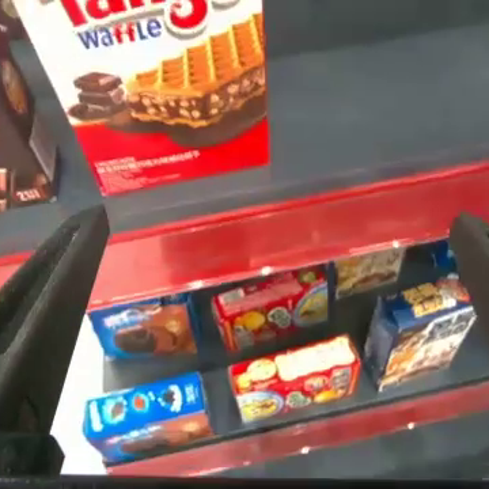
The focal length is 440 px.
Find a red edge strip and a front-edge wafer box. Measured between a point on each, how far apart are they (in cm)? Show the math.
Red edge strip: at (383, 420), depth ≈ 50.6 cm
Front-edge wafer box: at (154, 61), depth ≈ 17.1 cm
Difference across the image ≈ 33.3 cm
Depth difference = 50.6 - 17.1 = 33.5 cm
Total distance = √(difference across the image² + depth difference²) = √(33.3² + 33.5²) = 47.2 cm
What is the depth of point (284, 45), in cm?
27.0
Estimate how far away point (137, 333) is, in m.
0.524
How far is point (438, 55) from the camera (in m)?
0.251
